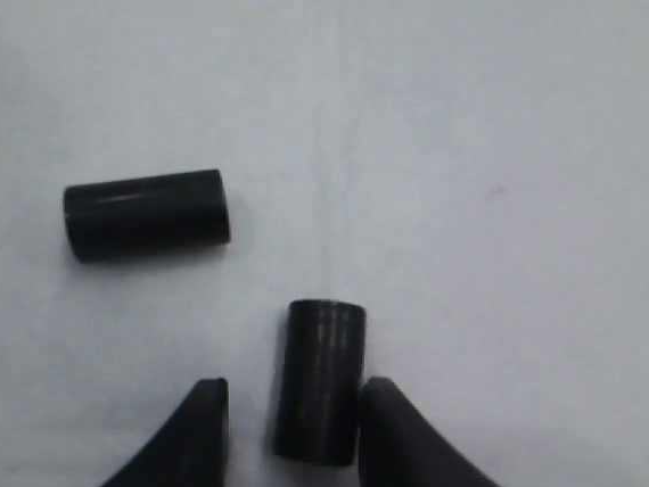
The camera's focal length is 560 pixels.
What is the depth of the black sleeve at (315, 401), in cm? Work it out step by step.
Actual size: about 3.5 cm
Opposite edges: (310, 463), (325, 299)
Size in the image = sqrt((325 - 310)^2 + (463 - 299)^2) = 165 px
Distance = focal length * actual size / size in the image = 560 * 3.5 / 165 = 11.9 cm
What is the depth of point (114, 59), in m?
0.14
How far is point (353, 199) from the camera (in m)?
0.14
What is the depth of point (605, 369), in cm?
14.6
